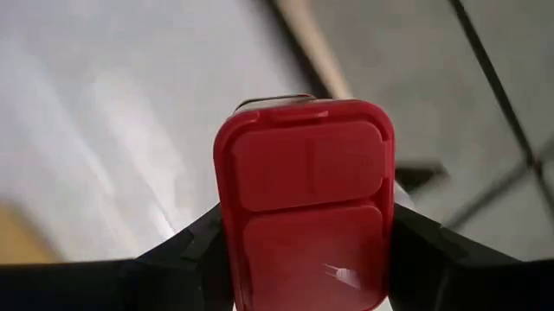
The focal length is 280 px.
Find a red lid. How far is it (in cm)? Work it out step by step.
Location: (305, 154)
Edge pixels: (221, 205), (392, 205)
Size in the image = 392 - 221 = 171 px
Actual size ≈ 4.5 cm
Depth = focal length × actual size / size in the image = 280 × 4.5 / 171 = 7.4 cm
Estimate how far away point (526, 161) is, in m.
1.16
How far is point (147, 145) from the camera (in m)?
0.27
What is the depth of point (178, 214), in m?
0.28
